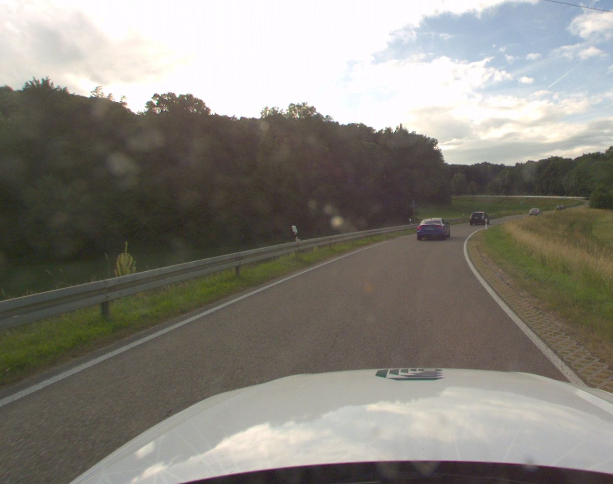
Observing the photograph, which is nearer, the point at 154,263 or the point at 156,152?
the point at 154,263

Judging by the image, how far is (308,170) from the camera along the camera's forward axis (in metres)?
75.1

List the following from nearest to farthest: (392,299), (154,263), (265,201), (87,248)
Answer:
(392,299), (154,263), (87,248), (265,201)

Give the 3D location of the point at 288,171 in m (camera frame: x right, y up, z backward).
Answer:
(-2.39, 11.88, -70.74)

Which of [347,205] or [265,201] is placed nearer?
[265,201]

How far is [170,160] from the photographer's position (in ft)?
218

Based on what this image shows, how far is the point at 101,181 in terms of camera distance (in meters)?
65.7

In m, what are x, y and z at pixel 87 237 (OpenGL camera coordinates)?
(-26.76, 0.82, -60.24)

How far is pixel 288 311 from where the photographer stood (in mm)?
7081

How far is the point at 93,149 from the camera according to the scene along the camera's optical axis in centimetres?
6594

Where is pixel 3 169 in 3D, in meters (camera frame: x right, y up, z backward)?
(-35.91, 9.09, -60.00)

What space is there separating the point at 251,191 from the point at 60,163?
3111 cm

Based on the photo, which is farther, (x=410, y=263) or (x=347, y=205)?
(x=347, y=205)

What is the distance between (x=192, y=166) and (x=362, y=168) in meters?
29.2

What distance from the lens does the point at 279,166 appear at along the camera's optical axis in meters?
68.4

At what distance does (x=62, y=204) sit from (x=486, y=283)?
204 feet

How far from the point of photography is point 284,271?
12.1 metres

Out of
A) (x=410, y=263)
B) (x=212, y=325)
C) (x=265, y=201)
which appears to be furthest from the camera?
(x=265, y=201)

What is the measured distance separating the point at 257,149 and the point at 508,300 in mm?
69569

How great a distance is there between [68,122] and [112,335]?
70.7 metres

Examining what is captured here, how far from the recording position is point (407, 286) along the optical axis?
29.2 ft

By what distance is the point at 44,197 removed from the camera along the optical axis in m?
59.6

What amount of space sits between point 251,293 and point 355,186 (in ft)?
213
